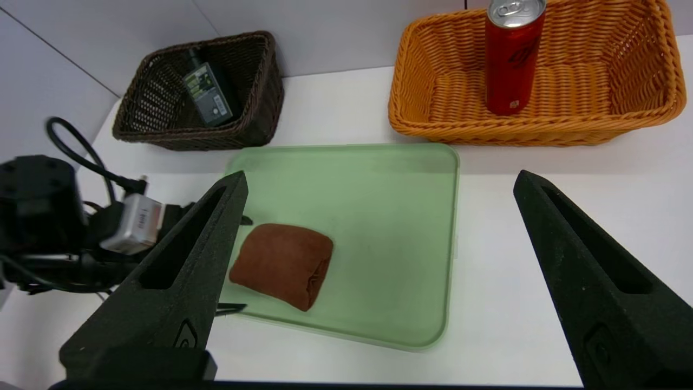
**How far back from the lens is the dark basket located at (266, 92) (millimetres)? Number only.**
561

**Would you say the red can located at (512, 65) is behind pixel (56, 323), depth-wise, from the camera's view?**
No.

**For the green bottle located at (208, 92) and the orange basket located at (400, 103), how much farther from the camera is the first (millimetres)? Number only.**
144

